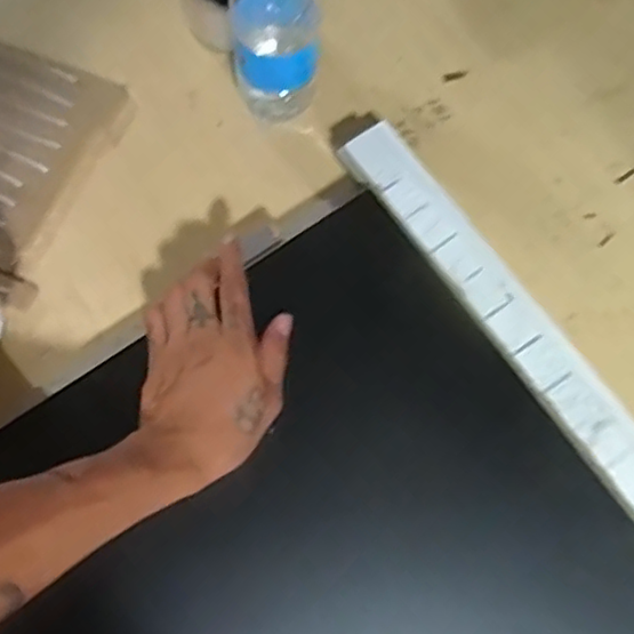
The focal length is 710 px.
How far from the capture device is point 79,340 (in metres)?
0.55

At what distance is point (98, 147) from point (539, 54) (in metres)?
0.39

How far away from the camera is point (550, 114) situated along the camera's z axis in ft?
1.96

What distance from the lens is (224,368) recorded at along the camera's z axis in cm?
44.9

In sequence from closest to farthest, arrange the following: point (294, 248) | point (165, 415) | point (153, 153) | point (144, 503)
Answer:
point (144, 503) < point (165, 415) < point (294, 248) < point (153, 153)

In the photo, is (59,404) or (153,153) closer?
(59,404)

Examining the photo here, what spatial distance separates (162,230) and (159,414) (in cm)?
17.8

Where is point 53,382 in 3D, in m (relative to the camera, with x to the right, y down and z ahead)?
(-0.202, 0.049, 0.532)

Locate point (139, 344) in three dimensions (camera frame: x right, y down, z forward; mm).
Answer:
(-127, 19, 501)

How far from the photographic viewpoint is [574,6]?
0.62m

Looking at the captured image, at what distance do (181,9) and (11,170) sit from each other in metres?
0.21

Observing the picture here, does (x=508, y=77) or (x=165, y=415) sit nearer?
(x=165, y=415)

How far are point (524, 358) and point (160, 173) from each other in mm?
322

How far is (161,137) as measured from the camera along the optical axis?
587mm

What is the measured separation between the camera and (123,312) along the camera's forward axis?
1.824 ft

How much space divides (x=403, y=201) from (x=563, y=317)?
154 mm

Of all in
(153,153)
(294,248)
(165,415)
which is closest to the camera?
(165,415)

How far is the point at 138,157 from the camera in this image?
58.1 cm

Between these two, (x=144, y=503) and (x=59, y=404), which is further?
(x=59, y=404)

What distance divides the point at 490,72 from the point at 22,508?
1.624 ft

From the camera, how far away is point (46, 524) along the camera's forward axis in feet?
1.22

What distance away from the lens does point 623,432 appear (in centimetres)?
48.4

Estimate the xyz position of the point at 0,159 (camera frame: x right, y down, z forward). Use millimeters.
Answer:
(-266, -132, 571)
